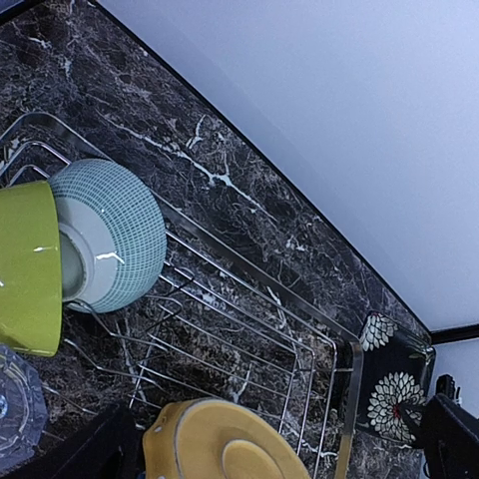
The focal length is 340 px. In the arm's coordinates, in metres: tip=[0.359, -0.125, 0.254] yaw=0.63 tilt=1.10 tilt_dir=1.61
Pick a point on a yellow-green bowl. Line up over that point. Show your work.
Yellow-green bowl: at (12, 261)
Going straight down, the gripper lands at: (72, 384)
Gap right in the image ≈ -0.074 m
Gap up in the image ≈ 0.059 m
Image right, in the arm's axes = (cos(yaw), sin(yaw)) = (cos(0.63), sin(0.63)) = (0.808, 0.589)
Image up, in the arm's axes = (-sin(yaw), cos(yaw)) = (-0.589, 0.808)
Move = gap right × image right + gap up × image up = -0.074 × (0.808, 0.589) + 0.059 × (-0.589, 0.808) = (-0.095, 0.004) m
Target = tip + move = (0.359, -0.125) + (-0.095, 0.004) = (0.264, -0.121) m
Distance to move = √((-0.095)² + 0.004²) = 0.095 m
Lined up to begin with (within 0.02 m)? 0.095 ≥ 0.02, so no
